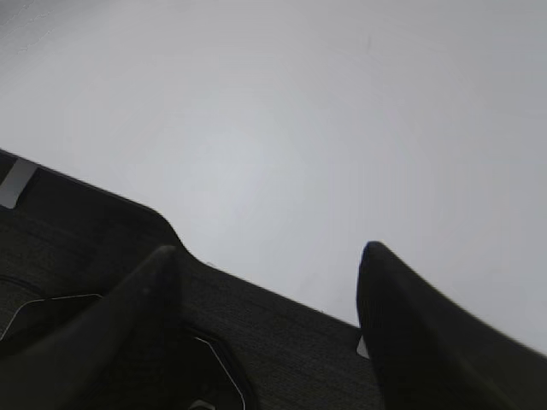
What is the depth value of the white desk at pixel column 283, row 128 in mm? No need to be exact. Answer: 349
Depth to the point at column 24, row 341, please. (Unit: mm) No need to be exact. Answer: 622
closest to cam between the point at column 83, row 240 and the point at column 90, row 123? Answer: point at column 90, row 123
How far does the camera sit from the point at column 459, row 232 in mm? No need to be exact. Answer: 316
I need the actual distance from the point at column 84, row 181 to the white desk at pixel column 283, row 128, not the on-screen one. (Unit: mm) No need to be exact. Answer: 166
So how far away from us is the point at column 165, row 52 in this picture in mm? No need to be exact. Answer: 377
